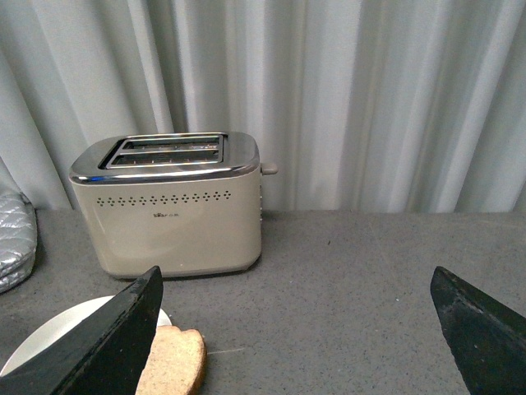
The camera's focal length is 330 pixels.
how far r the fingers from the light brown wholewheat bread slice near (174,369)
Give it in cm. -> roughly 30.0 centimeters
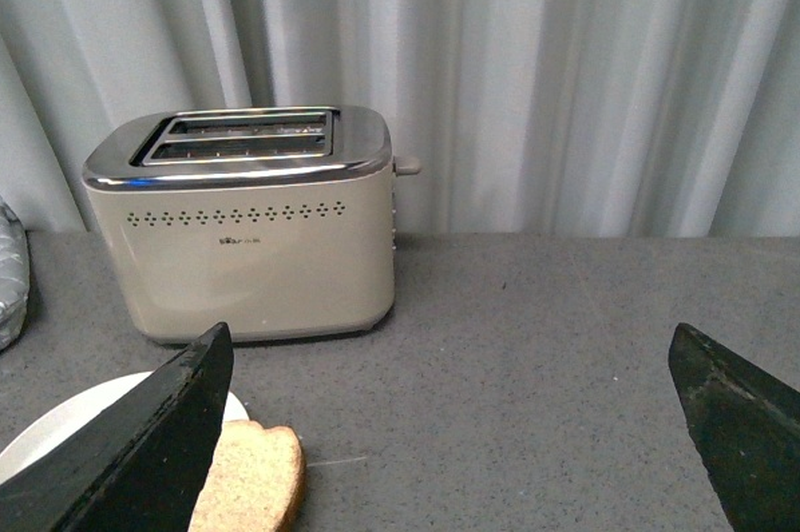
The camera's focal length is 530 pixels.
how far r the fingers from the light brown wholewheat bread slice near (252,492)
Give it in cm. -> roughly 30.1 centimeters
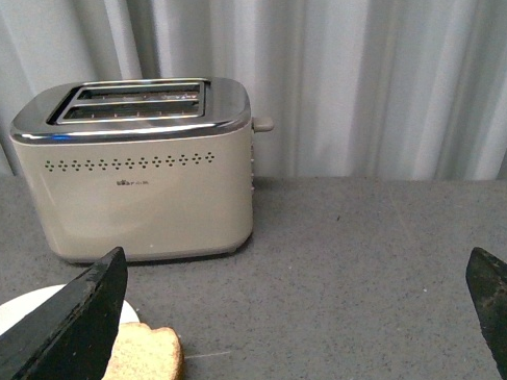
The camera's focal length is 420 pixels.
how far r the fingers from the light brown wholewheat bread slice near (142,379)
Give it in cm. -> roughly 30.0 centimeters
